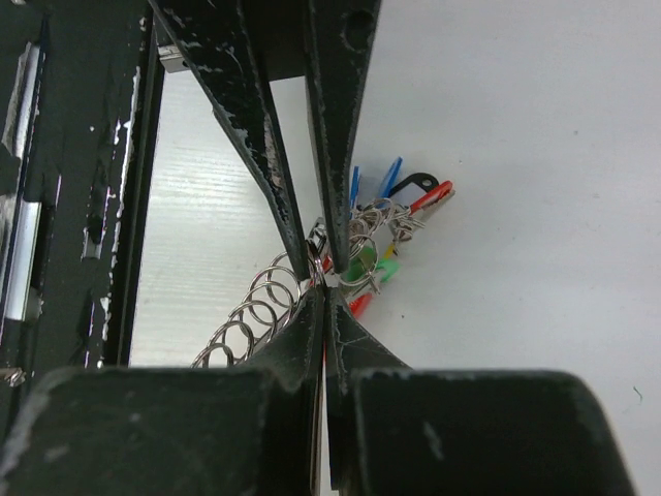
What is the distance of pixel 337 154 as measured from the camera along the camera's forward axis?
0.117 m

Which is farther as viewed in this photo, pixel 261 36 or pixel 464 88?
pixel 464 88

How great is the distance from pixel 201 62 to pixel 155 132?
0.564ft

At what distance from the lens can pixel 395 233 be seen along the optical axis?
0.241m

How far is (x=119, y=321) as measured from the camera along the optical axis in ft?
0.765

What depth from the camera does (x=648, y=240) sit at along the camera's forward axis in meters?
0.254

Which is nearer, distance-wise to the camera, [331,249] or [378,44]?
[331,249]

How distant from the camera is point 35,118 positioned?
240 millimetres

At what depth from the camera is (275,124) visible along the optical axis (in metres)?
0.111

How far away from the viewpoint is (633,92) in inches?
10.41

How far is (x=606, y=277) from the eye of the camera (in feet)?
0.819

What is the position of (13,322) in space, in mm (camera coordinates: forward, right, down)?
(229, -181, 42)

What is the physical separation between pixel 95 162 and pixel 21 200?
0.048 m

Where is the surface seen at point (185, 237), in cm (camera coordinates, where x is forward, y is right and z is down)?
(24.1, -8.7, -0.7)

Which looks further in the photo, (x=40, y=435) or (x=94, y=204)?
(x=94, y=204)

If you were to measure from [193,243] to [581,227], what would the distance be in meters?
0.241

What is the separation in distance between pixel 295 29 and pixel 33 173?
206mm
